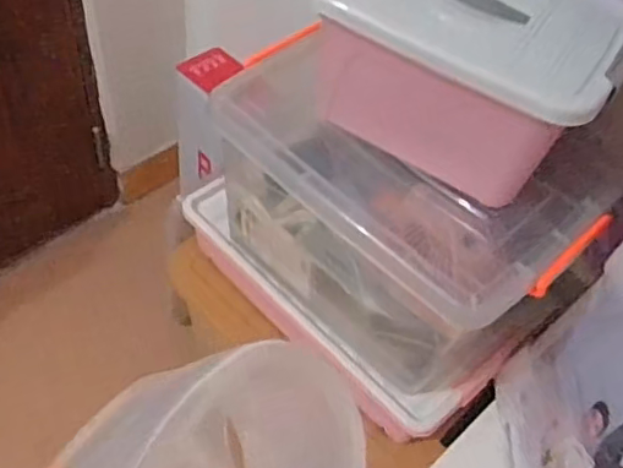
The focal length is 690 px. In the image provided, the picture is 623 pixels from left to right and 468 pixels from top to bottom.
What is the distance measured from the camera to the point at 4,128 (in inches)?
58.53

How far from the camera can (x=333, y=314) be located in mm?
1045

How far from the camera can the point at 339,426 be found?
30.1 centimetres

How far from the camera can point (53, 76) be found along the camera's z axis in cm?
147.1

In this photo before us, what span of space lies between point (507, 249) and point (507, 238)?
15 millimetres

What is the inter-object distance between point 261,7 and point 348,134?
632 mm

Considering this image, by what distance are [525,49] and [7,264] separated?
131.8 centimetres

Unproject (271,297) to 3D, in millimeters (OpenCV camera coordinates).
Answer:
(-69, 107, 1146)

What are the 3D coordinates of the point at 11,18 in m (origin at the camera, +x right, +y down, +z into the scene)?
(-0.586, -0.416, 1.342)

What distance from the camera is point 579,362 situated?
3.019 feet

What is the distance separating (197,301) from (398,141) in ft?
1.845

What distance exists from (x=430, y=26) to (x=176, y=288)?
755 millimetres

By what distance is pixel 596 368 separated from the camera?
88.2 centimetres

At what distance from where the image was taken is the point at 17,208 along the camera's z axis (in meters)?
1.600

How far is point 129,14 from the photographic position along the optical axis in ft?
5.296

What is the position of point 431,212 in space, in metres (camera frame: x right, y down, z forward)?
(0.157, -0.026, 0.931)

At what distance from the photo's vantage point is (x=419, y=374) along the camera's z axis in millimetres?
1008

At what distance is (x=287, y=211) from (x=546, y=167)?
357mm
